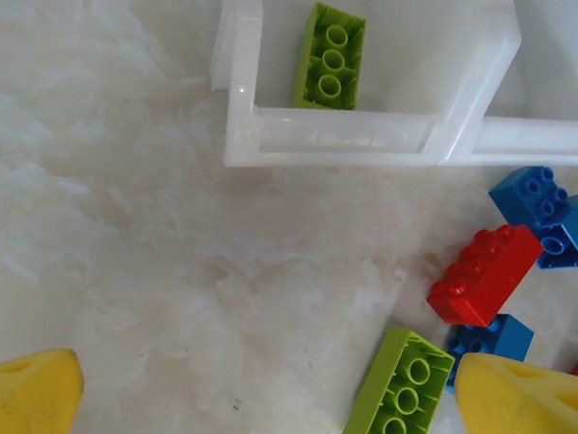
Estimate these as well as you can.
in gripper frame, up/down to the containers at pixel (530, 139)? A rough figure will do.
Up by 26 millimeters.
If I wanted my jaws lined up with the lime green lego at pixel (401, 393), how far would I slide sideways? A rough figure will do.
Right by 70 millimeters.
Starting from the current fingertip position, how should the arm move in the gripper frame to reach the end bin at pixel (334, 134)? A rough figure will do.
Right by 32 millimeters, then up by 35 millimeters, then forward by 115 millimeters.
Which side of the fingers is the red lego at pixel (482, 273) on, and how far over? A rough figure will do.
Right by 117 millimeters.
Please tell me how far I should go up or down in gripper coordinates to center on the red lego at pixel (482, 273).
Down by 37 millimeters.
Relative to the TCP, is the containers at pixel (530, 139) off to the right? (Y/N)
Y.
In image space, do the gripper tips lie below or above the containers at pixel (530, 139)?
Below.
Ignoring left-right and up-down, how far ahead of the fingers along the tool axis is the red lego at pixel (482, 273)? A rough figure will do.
105 millimeters.
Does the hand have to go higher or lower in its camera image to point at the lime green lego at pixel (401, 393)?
Down.
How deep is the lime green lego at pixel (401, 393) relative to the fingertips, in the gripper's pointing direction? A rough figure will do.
70 millimeters.
